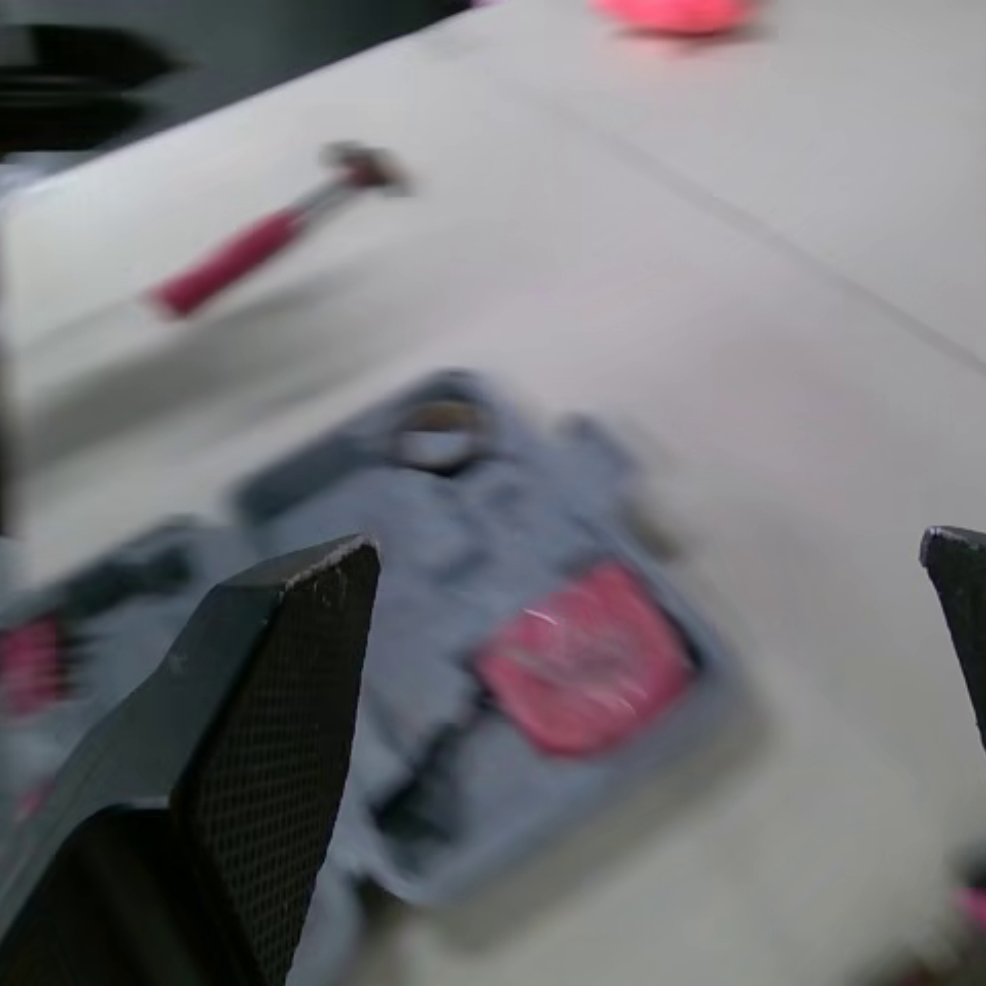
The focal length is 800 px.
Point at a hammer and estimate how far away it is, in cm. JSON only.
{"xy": [364, 169], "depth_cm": 53.2}
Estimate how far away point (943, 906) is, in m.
0.213
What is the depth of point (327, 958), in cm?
21.0
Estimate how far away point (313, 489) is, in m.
0.349
